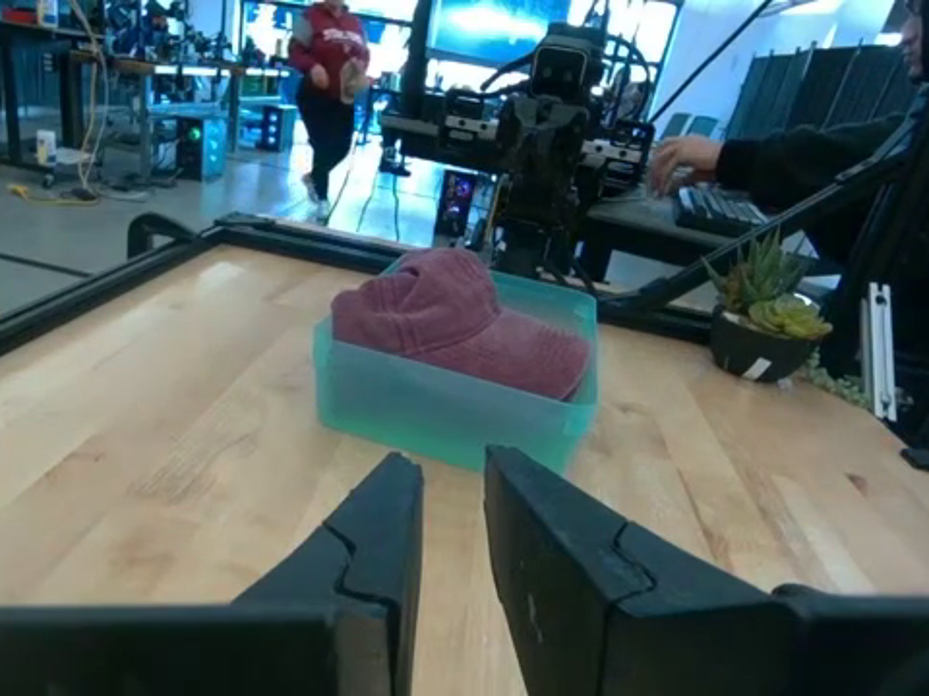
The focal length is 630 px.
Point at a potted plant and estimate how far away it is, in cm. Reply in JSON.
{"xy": [769, 327], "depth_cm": 61.5}
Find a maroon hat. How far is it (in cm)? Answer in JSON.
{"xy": [426, 316], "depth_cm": 44.2}
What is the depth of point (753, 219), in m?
1.025
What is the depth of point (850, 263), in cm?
67.3
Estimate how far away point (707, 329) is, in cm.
71.2
